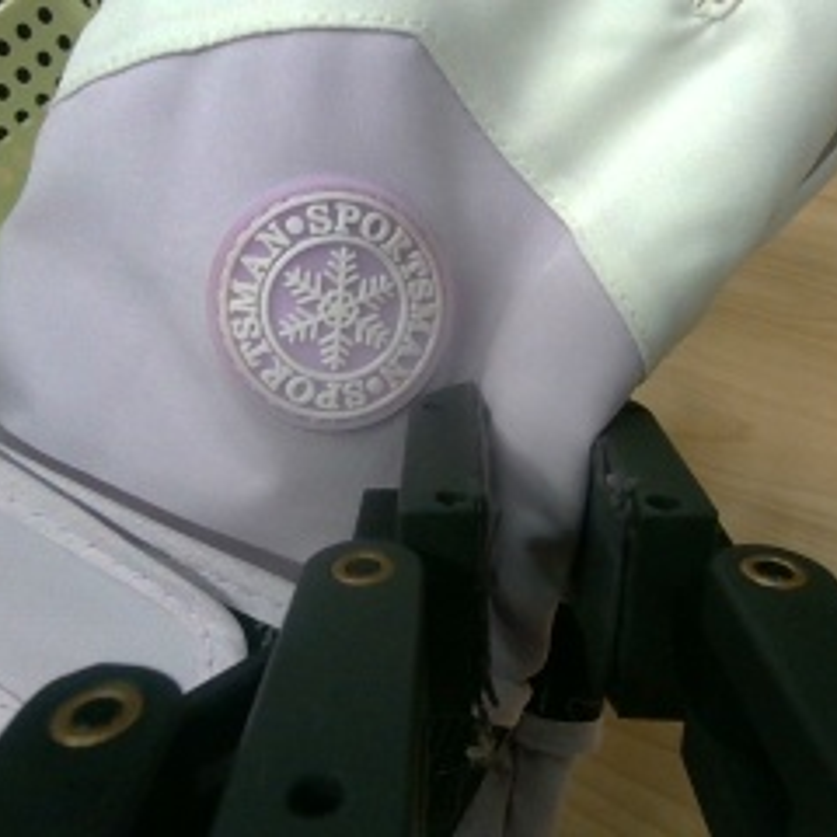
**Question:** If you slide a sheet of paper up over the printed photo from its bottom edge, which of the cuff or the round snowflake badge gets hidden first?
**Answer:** the cuff

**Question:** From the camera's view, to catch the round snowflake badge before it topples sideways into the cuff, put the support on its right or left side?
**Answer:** right

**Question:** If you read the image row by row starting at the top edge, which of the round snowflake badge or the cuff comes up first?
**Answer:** the round snowflake badge

